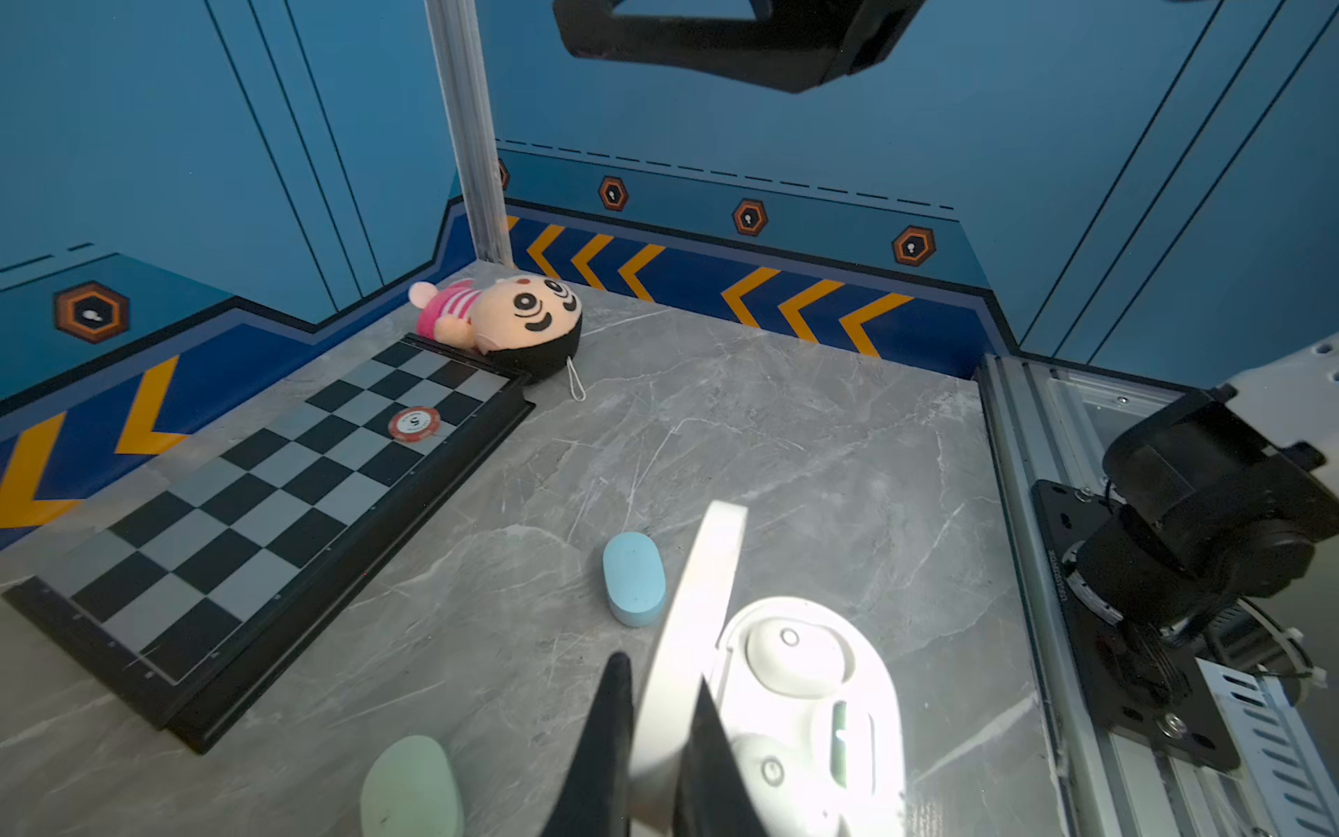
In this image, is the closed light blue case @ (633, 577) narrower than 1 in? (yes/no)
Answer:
No
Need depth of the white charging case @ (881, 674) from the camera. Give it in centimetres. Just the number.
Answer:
10.7
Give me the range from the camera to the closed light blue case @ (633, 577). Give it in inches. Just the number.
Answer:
12.5
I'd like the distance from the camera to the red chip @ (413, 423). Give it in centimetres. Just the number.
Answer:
39.8
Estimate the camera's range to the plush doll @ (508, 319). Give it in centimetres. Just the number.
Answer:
44.6
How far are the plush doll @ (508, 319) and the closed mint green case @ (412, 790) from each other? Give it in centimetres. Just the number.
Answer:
33.5
